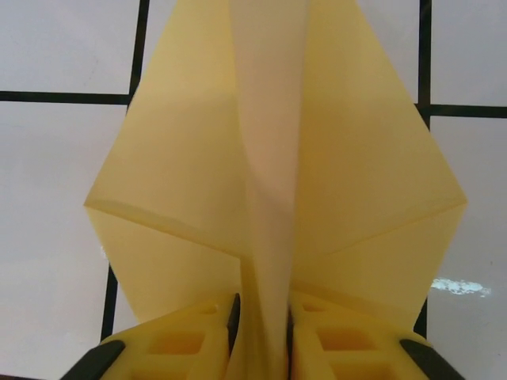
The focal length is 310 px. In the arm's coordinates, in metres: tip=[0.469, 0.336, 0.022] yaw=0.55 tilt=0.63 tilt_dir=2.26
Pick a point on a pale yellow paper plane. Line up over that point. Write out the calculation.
Pale yellow paper plane: at (191, 158)
Spot straight below the gripper: (260, 308)
Error right in the picture ≈ -0.019 m
Error up in the picture ≈ 0.045 m
Picture right, in the arm's axes = (cos(yaw), sin(yaw)) = (cos(0.55), sin(0.55)) = (0.853, 0.523)
Picture up, in the arm's axes = (-sin(yaw), cos(yaw)) = (-0.523, 0.853)
Move = error right × picture right + error up × picture up = -0.019 × (0.853, 0.523) + 0.045 × (-0.523, 0.853) = (-0.040, 0.028) m
Goal = tip + move = (0.469, 0.336) + (-0.040, 0.028) = (0.429, 0.364) m
Length of the move = √((-0.040)² + 0.028²) = 0.049 m
Already lined up (within 0.02 m)? 0.049 ≥ 0.02, so no
